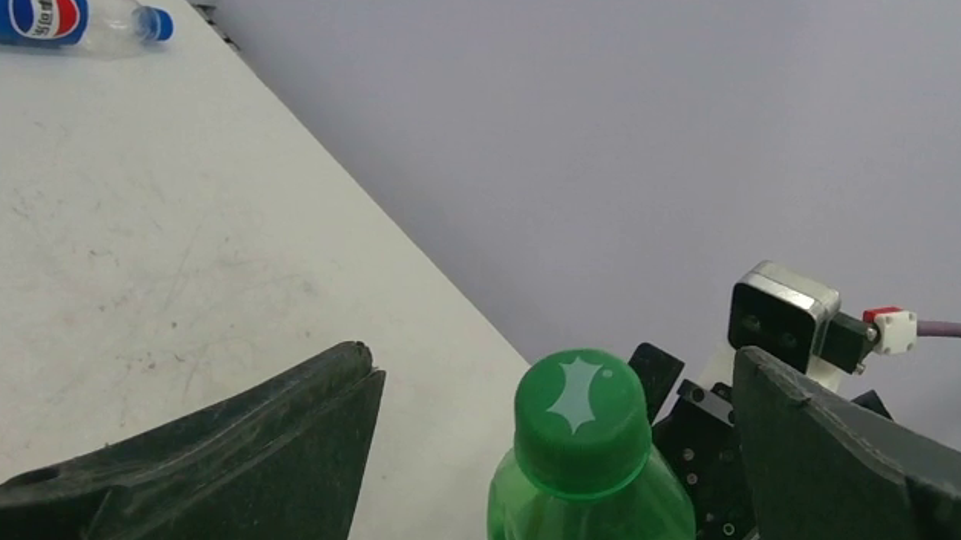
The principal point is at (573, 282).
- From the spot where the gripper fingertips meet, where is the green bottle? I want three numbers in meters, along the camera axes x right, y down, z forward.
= [0.009, 0.034, 0.004]
